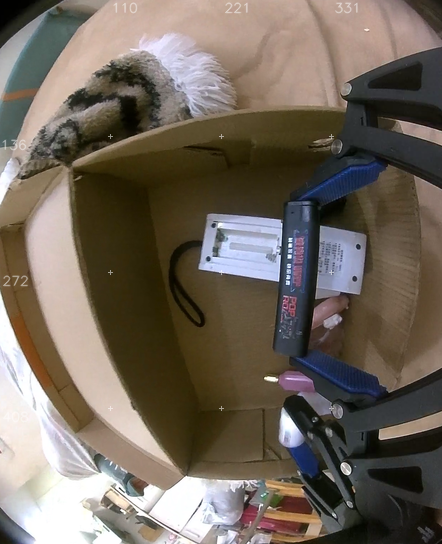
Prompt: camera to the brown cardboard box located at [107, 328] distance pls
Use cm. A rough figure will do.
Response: 11 cm

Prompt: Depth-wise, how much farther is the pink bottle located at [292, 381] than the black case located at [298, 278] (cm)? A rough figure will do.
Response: 9 cm

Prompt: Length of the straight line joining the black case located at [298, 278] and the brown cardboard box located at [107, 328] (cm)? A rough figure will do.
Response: 11 cm

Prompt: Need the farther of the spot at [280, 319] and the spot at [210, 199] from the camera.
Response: the spot at [210, 199]

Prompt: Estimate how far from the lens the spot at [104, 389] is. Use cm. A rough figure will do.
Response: 14 cm

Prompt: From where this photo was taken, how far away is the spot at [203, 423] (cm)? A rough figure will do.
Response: 22 cm

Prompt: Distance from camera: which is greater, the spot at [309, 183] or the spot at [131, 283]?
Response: the spot at [131, 283]

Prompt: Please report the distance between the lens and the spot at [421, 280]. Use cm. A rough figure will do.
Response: 8 cm

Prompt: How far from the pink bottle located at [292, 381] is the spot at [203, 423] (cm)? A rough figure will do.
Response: 13 cm

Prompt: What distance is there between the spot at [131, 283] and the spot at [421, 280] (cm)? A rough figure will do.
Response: 19 cm

